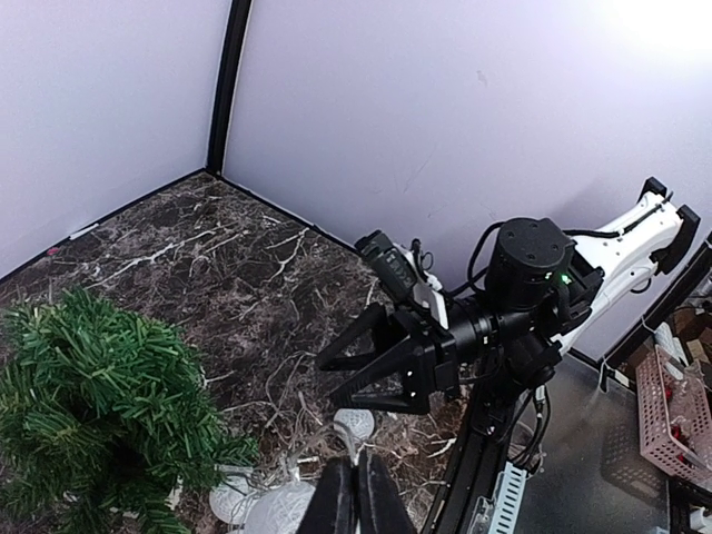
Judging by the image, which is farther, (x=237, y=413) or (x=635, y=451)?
(x=635, y=451)

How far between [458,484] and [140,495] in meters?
0.397

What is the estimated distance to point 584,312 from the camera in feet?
1.055

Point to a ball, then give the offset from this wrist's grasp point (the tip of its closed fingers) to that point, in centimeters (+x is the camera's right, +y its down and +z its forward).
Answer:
[354,423], offset (0.8, 14.3, 36.8)

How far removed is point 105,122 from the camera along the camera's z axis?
1.778 ft

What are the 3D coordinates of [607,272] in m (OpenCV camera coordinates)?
(0.272, 0.004, 0.333)

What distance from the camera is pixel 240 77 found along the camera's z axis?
29.51 inches

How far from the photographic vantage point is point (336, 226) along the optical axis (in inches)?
32.95

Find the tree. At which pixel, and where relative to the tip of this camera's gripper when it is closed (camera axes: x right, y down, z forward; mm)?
(100, 412), offset (-130, 21, 68)

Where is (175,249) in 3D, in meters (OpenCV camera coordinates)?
(-0.296, -0.032, 0.615)

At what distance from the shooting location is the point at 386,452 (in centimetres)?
45.3

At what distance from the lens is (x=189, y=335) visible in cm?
50.1

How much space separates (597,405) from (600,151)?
0.474 metres

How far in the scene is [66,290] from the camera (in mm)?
479

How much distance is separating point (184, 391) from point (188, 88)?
0.690m

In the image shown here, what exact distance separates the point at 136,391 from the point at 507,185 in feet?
2.079

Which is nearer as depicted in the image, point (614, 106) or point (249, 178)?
point (614, 106)

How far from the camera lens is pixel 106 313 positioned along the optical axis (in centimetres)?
17.3
